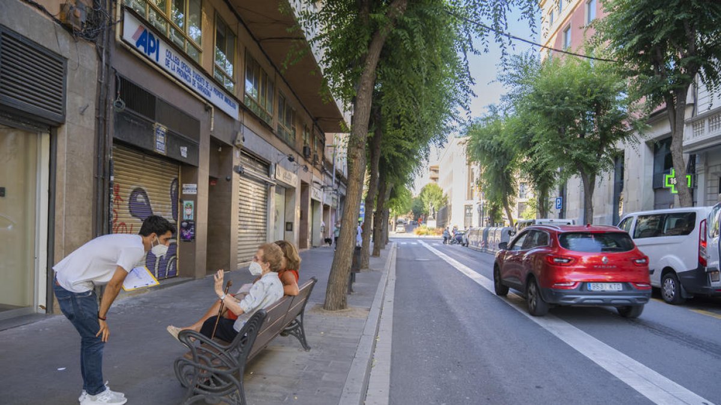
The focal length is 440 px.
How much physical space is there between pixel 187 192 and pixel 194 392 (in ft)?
25.6

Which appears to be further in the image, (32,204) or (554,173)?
(554,173)

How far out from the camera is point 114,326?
584 cm

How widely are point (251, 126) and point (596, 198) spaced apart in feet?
82.5

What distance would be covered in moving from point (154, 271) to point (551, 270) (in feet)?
25.9

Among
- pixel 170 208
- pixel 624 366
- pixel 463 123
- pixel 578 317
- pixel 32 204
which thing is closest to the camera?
pixel 624 366

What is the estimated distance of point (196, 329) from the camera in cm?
410

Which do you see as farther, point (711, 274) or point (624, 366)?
point (711, 274)

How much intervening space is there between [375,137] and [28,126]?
971 cm

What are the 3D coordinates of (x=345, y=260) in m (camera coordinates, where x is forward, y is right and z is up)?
(7.52, -0.25, -0.99)

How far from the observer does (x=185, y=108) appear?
9906mm

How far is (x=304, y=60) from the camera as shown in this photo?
1494 cm

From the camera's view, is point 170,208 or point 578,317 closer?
point 578,317

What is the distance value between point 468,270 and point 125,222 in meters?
12.3

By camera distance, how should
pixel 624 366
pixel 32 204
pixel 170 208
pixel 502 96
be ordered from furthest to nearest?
pixel 502 96, pixel 170 208, pixel 32 204, pixel 624 366

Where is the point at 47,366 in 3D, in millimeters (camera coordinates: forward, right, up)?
(4145, -2923, -1530)

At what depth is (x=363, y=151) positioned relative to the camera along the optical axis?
7.61m

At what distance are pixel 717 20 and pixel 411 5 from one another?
11.0m

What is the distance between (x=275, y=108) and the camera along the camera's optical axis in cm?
1692

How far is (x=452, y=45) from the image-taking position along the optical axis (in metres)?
9.34

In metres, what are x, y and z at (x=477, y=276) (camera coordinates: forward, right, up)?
(14.91, 3.94, -2.48)

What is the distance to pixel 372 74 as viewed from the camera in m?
7.58

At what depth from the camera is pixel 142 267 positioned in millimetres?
3594
